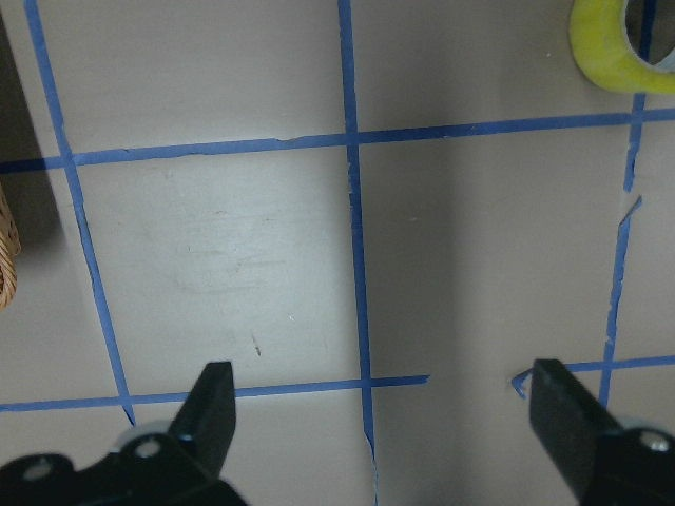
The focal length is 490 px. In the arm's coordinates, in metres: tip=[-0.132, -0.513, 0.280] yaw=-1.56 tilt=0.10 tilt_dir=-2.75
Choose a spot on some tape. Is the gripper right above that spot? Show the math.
Tape: pixel (606, 54)
Where the gripper would land: (354, 200)
Offset right in the picture ≈ 0.183 m
Offset up in the picture ≈ 0.111 m
Picture right, in the arm's axes = (cos(yaw), sin(yaw)) = (cos(-1.56), sin(-1.56)) = (0.011, -1.000)
Picture up, in the arm's axes = (-sin(yaw), cos(yaw)) = (1.000, 0.011)
Move = offset right · picture right + offset up · picture up = 0.183 · (0.011, -1.000) + 0.111 · (1.000, 0.011) = (0.113, -0.182) m
New position = tip + move = (-0.132, -0.513) + (0.113, -0.182) = (-0.019, -0.695) m
Length of the move = √(0.113² + (-0.182)²) = 0.214 m
Lined up (within 0.02 m)? 0.214 ≥ 0.02, so no
